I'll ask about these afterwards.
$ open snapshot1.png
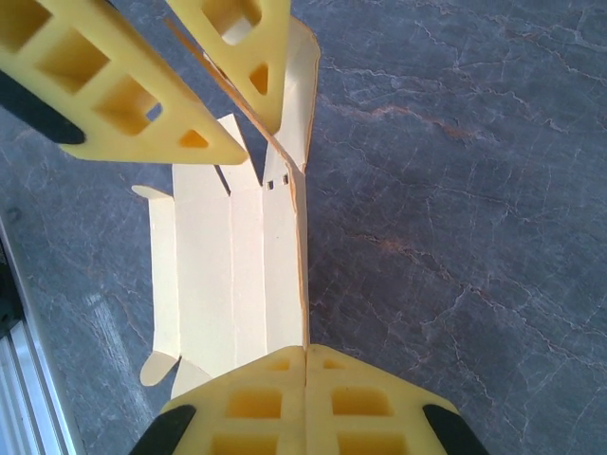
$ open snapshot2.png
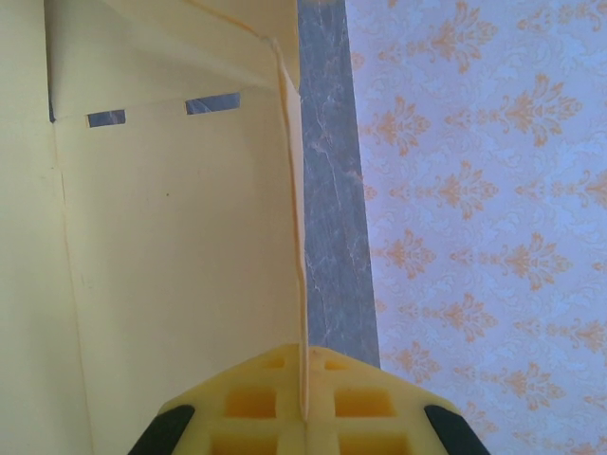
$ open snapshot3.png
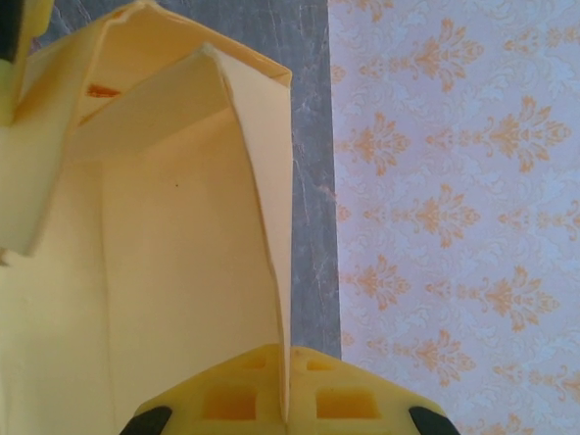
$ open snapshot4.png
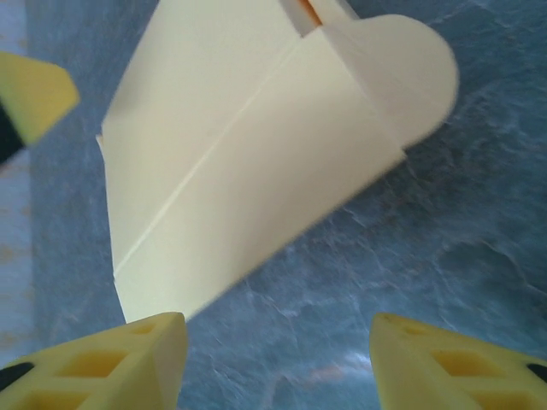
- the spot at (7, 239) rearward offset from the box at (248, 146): 43.7 cm
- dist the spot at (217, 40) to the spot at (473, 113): 8.7 cm
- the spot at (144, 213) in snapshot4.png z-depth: 14.3 cm
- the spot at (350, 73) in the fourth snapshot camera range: 7.3 cm
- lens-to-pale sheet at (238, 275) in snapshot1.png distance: 26.0 cm
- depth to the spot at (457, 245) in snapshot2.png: 39.1 cm
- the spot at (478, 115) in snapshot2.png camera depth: 34.5 cm
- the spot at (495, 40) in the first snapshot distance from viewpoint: 28.5 cm
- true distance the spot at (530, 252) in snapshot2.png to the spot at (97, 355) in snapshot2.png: 36.6 cm
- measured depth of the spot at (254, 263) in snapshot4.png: 9.4 cm
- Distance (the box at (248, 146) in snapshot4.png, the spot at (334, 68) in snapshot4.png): 3.3 cm
